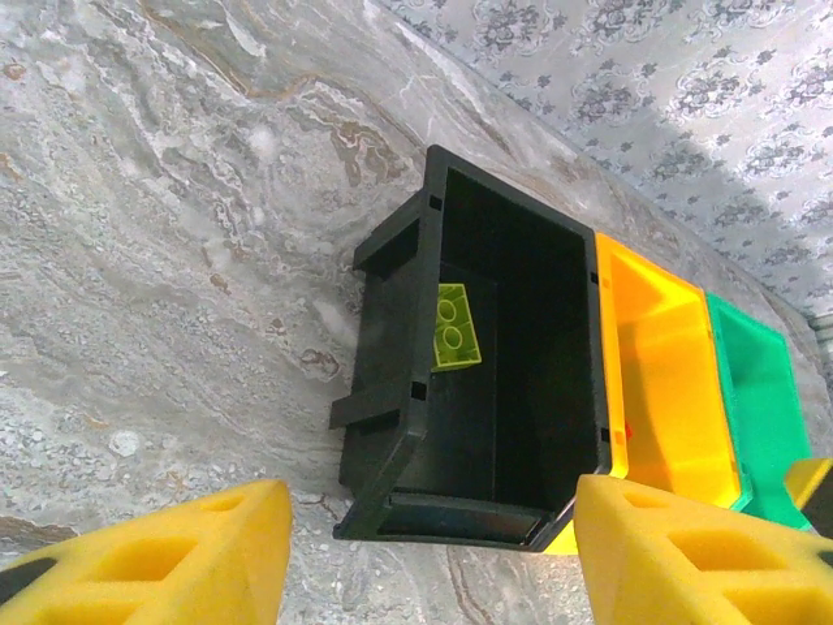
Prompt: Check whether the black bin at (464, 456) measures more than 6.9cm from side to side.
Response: yes

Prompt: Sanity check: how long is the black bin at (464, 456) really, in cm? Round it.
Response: 18cm

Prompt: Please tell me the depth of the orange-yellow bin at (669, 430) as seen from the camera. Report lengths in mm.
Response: 348mm

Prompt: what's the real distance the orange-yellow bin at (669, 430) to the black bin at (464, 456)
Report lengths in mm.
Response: 155mm

